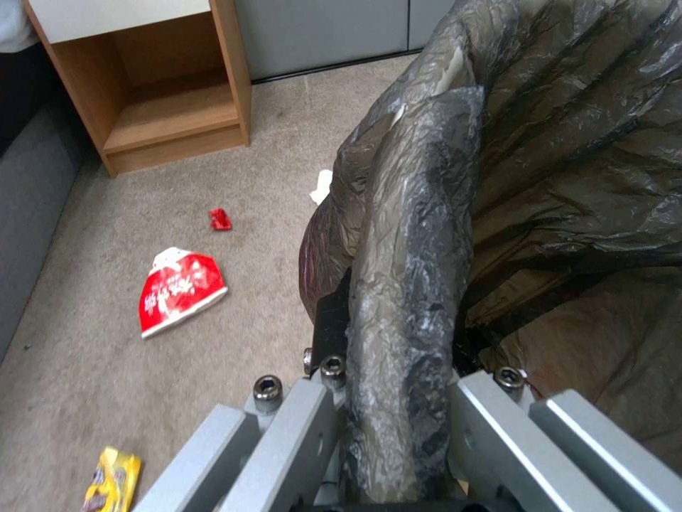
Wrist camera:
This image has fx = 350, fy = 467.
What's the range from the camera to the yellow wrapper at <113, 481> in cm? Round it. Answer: 47
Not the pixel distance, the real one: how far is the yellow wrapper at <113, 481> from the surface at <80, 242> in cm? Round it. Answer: 46
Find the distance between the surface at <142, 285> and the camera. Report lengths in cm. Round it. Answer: 68
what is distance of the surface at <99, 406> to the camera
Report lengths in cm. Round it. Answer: 54
